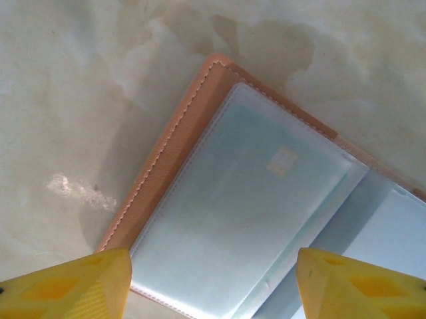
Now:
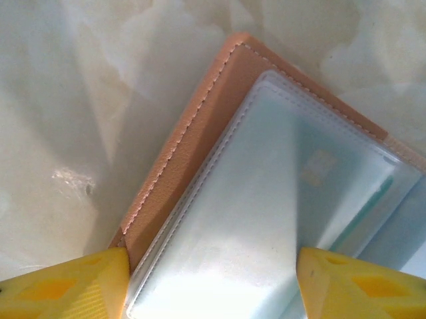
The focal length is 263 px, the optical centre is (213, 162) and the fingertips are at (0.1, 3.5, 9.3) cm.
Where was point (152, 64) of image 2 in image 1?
[150, 83]
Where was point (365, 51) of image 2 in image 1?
[319, 75]
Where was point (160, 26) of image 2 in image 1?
[156, 54]
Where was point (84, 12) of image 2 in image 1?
[98, 44]
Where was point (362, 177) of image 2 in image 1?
[320, 173]
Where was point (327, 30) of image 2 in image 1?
[289, 58]
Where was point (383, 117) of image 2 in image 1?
[336, 125]
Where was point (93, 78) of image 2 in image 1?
[102, 94]
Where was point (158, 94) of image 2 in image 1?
[153, 106]
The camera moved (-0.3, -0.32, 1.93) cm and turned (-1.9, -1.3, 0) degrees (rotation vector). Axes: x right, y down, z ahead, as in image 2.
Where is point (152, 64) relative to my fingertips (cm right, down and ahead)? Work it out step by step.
Match in image 1: (150, 83)
Lens distortion: small
Without the rotation = (150, 83) rotated by (1.9, 1.3, 0) degrees = (156, 74)
Shift in y = 74 - 64 = 10 px
Pixels from centre = 74 - 162 = -88 px
Depth = (focal length * move down - pixels from centre * move ahead) / shift = (263 * (-0.32) - (-88) * 1.93) / 10 = (-84.16 - (-169.84)) / 10 = 85.68 / 10 = 8.6 cm
Right of the camera = (x - centre x) * depth / focal length = (152 - 213) * 8.6 / 263 = -2.0 cm
Down from the camera = (y - centre y) * depth / focal length = (64 - 162) * 8.6 / 263 = -3.2 cm
From the fingertips = (right, down, depth) - fingertips = (-2.0, -3.2, 8.6) - (0.1, 3.5, 9.3) = (-2.1, -6.7, -0.7) cm
If I closed now, would that point be between the fingertips? no
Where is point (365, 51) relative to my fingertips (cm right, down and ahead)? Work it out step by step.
Match in image 1: (319, 75)
Lens distortion: small
Without the rotation = (319, 75) rotated by (1.9, 1.3, 0) degrees = (327, 64)
Shift in x = 327 - 365 = -38 px
Pixels from centre = 327 - 213 = 114 px
Depth = (focal length * move right - pixels from centre * move ahead) / shift = (263 * (-0.3) - 114 * 1.93) / (-38) = (-78.9 - 220.02) / (-38) = -298.92 / (-38) = 7.9 cm
Right of the camera = (x - centre x) * depth / focal length = (365 - 213) * 7.9 / 263 = 4.6 cm
Down from the camera = (y - centre y) * depth / focal length = (51 - 162) * 7.9 / 263 = -3.3 cm
From the fingertips = (right, down, depth) - fingertips = (4.6, -3.3, 7.9) - (0.1, 3.5, 9.3) = (4.5, -6.8, -1.4) cm
If I closed now, would that point be between the fingertips? no
